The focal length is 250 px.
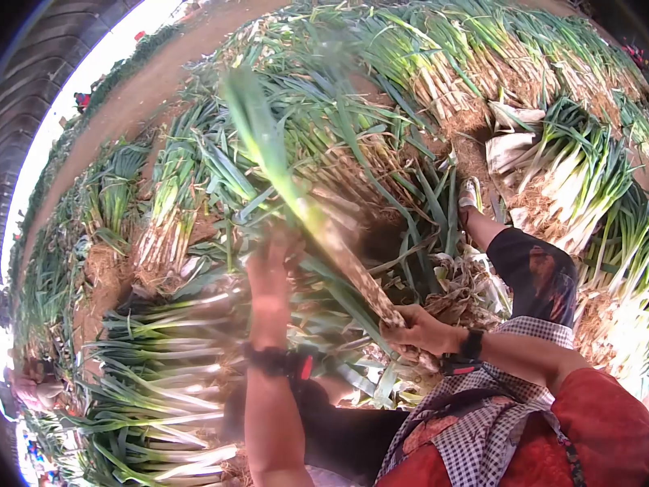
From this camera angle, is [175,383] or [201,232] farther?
[201,232]

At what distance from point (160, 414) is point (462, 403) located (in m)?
0.91

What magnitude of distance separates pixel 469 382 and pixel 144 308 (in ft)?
4.51

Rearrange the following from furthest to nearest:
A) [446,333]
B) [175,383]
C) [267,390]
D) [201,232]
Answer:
[201,232], [175,383], [446,333], [267,390]

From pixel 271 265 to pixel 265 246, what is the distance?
1.23 inches

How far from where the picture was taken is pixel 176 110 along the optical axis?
1562 mm

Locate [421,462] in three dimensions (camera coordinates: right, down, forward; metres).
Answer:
(0.119, 0.276, 0.205)

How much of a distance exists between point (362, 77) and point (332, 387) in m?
1.36

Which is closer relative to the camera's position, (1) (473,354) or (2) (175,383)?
(1) (473,354)

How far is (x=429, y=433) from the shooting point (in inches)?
11.00

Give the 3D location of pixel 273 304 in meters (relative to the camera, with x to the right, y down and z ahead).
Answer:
(-0.066, 0.077, 0.308)

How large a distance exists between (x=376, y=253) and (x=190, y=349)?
0.80m

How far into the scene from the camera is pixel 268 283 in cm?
31.4

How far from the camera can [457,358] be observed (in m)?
0.33

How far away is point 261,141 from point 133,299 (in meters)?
1.31

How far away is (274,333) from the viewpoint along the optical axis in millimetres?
299

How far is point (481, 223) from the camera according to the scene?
25.57 inches

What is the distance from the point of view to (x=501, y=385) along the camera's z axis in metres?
0.31

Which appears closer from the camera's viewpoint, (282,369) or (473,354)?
(282,369)

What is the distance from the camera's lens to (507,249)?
0.49 meters

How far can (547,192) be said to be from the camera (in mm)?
590

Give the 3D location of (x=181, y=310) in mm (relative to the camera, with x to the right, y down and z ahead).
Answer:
(-616, 273, 915)

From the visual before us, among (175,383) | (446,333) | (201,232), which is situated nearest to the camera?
(446,333)
